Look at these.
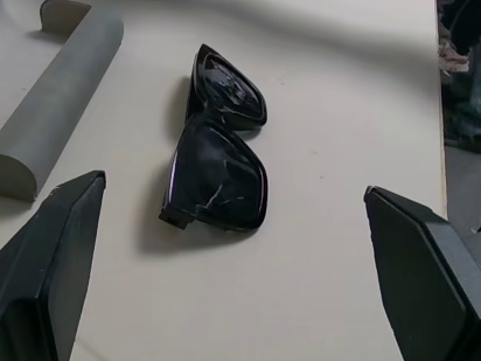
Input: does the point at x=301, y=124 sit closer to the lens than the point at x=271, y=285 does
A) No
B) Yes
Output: A)
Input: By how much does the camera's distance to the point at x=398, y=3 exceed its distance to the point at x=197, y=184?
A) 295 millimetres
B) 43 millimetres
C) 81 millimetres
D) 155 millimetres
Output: A)
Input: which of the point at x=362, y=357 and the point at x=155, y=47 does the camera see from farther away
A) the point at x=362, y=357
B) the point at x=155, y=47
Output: B)
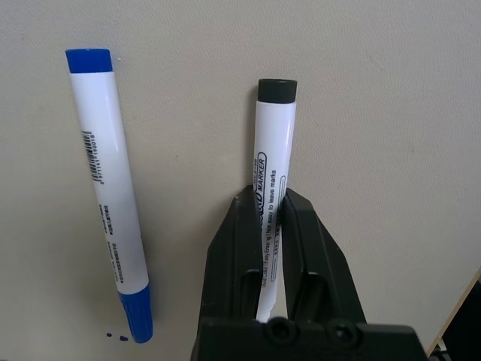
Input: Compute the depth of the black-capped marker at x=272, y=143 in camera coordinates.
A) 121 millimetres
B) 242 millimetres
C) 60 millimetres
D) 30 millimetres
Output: A)
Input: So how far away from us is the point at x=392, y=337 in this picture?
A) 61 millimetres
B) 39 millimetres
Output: A)
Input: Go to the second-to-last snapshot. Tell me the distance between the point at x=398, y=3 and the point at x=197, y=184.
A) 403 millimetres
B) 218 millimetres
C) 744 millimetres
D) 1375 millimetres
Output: A)
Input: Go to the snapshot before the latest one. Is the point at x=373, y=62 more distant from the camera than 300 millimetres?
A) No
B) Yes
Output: B)
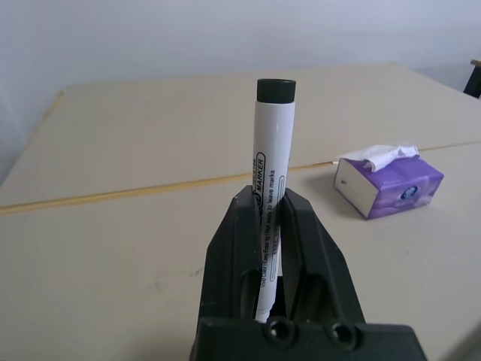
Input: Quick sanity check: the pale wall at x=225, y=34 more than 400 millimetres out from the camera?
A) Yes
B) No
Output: A)
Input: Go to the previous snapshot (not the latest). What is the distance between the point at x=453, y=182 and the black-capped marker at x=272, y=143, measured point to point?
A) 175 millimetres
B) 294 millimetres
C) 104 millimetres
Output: C)
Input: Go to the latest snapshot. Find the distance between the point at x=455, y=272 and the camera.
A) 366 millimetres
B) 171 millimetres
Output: A)
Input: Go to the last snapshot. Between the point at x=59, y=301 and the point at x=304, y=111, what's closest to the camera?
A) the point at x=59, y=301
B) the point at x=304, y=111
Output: A)
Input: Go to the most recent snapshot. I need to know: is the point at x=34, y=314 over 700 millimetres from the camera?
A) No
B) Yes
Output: A)
